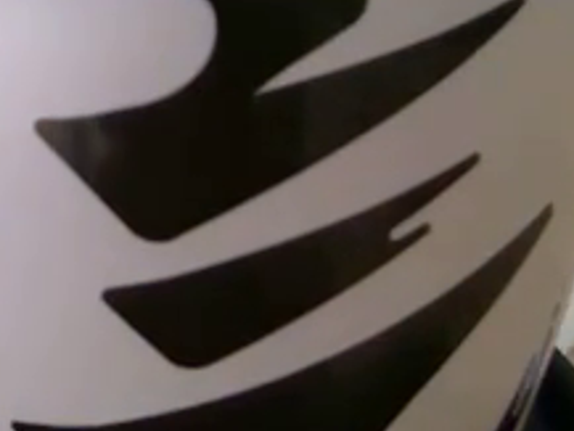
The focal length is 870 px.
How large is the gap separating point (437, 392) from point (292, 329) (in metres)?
0.015

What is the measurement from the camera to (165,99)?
0.056 metres

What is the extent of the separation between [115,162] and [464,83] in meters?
0.024

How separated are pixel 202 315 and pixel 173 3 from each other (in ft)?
0.070

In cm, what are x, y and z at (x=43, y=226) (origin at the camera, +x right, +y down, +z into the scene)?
(-1.7, 0.1, 5.7)

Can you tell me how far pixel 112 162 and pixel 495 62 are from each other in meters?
0.027

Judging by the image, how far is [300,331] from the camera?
0.209 feet

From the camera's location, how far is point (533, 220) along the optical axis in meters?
0.070

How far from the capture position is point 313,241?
62mm

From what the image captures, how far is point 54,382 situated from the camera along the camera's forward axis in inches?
2.42

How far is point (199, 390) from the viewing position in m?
0.063

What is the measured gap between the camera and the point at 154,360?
0.202 ft

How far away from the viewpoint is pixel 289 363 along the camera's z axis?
0.211 feet

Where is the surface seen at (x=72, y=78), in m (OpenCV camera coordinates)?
(-0.014, -0.009, 0.054)

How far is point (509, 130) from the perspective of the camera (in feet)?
0.216

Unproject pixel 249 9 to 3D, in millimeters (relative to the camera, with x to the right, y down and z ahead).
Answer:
(-3, -13, 56)
